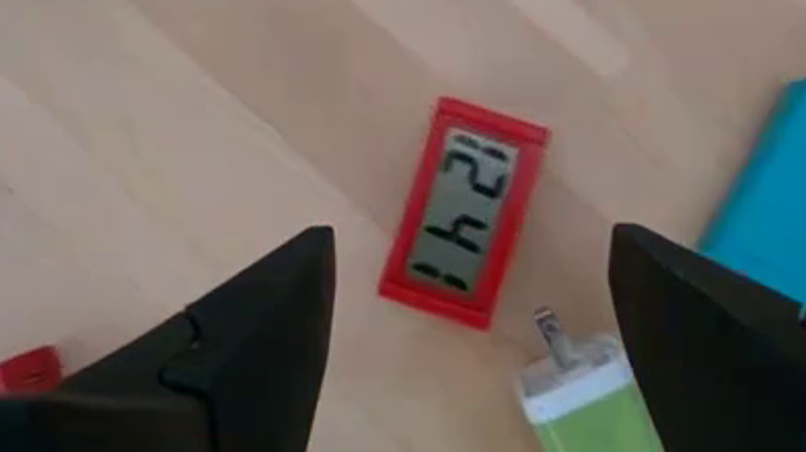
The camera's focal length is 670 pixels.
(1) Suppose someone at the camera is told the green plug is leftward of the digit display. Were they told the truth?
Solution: No.
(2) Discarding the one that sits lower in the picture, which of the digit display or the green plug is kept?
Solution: The digit display.
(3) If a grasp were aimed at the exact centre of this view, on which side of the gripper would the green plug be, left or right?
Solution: Right.
